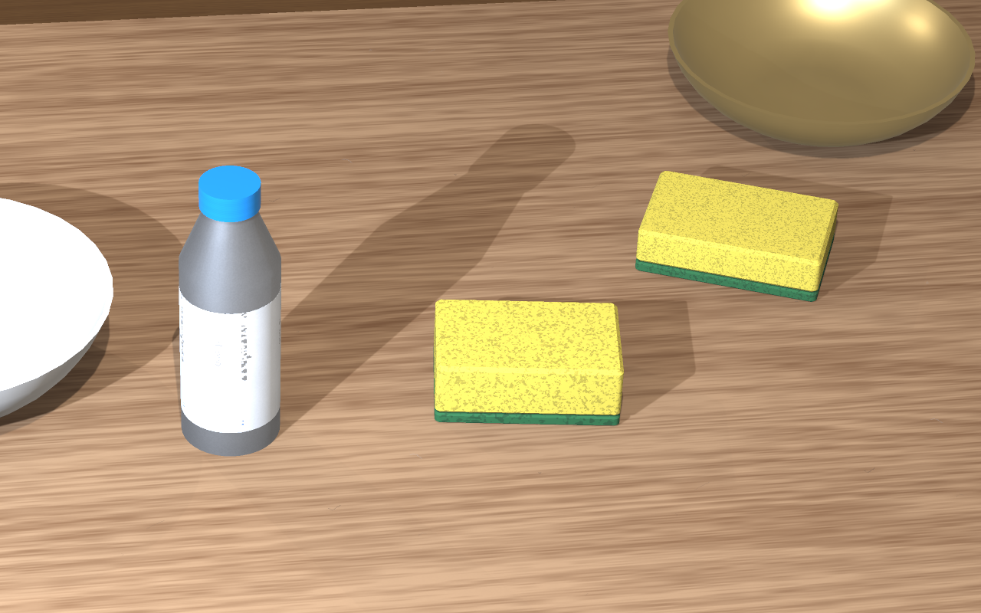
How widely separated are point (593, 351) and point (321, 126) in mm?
302

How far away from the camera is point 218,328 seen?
1.495 m

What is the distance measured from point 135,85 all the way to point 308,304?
0.244m

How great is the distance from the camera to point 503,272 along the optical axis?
66.28 inches

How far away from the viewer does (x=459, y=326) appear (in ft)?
5.187

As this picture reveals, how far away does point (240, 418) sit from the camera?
1.529 metres

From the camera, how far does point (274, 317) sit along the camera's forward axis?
1.509 m

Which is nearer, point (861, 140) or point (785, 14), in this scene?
point (861, 140)

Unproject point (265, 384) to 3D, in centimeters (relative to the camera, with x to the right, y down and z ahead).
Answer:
(-11.2, 3.9, 152.5)

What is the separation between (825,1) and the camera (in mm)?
1889

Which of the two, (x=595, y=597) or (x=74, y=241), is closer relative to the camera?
(x=595, y=597)

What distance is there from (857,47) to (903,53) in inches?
1.17

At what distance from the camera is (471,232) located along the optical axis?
1714mm

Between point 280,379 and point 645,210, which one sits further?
point 645,210

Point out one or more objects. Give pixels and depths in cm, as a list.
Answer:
- sponge (527,362): 155.8 cm

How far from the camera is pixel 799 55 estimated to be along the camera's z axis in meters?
1.878

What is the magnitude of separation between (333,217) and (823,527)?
362mm

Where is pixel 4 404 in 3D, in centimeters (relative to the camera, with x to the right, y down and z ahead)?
(-23.9, 4.8, 150.4)
